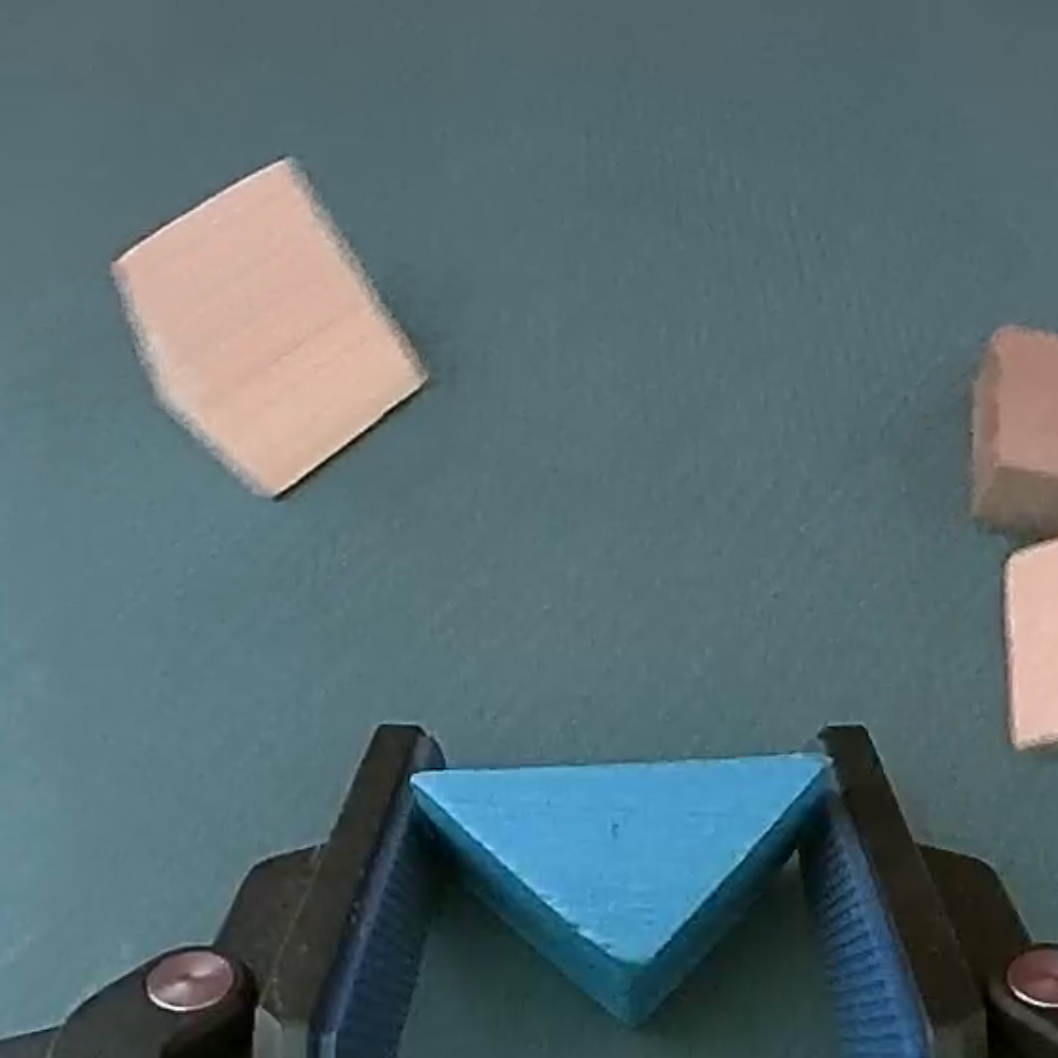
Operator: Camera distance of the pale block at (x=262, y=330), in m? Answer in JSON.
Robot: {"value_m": 0.158}
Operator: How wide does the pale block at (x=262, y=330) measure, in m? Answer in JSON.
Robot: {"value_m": 0.034}
